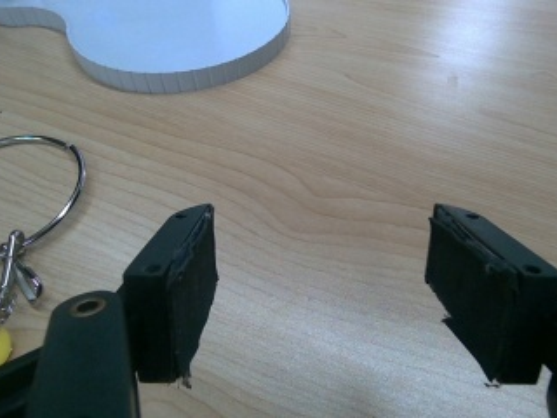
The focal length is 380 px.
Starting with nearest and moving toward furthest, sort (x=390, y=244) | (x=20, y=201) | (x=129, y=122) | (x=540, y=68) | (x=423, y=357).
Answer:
(x=423, y=357)
(x=390, y=244)
(x=20, y=201)
(x=129, y=122)
(x=540, y=68)

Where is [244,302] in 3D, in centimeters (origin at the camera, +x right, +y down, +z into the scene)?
(-1.4, 4.0, 16.4)

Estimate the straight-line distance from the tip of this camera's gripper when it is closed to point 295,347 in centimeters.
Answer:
6.3

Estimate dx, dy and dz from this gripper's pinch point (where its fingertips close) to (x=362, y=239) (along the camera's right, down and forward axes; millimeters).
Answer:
(28, 8, 69)

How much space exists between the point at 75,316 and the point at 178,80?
213 mm

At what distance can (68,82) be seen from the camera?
0.264 meters

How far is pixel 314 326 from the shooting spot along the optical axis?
0.156 m

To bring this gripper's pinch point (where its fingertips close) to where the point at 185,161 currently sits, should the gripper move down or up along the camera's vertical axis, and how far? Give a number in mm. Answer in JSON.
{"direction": "up", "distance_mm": 33}

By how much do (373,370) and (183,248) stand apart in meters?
0.102

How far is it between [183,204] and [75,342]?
141 mm

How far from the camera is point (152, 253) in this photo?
7.6cm

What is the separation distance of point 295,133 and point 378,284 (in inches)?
4.15

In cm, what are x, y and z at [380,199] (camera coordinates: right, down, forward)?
(5.3, -0.5, 19.5)

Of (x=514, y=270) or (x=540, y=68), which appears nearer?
(x=514, y=270)

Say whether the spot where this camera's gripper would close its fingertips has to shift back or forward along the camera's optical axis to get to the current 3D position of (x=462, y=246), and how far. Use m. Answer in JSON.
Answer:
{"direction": "back", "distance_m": 0.030}

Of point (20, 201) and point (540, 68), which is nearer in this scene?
point (20, 201)

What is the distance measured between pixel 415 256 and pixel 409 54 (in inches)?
6.82

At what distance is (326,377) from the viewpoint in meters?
0.144

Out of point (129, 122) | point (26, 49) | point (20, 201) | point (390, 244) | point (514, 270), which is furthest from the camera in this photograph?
point (26, 49)

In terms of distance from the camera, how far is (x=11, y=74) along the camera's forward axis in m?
0.272

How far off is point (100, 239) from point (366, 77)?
19.6 centimetres

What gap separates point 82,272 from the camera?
0.175m

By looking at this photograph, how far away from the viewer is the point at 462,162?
209 millimetres

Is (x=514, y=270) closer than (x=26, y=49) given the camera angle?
Yes

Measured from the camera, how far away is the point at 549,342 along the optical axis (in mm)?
67

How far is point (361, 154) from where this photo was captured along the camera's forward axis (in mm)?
215

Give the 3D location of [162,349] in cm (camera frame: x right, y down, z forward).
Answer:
(-2.1, 2.6, 7.0)
